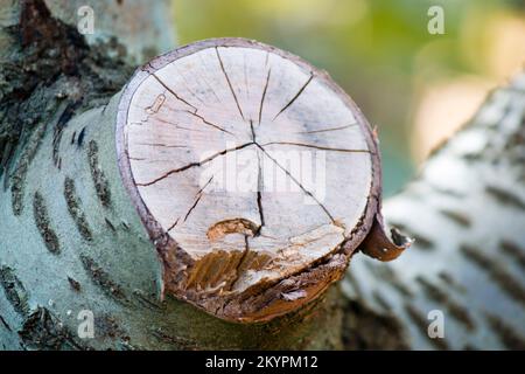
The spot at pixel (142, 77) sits 0.488 meters from the camera.
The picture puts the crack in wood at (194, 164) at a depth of 0.479 meters.
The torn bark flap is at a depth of 0.504 meters.
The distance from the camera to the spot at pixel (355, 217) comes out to 0.494 meters.
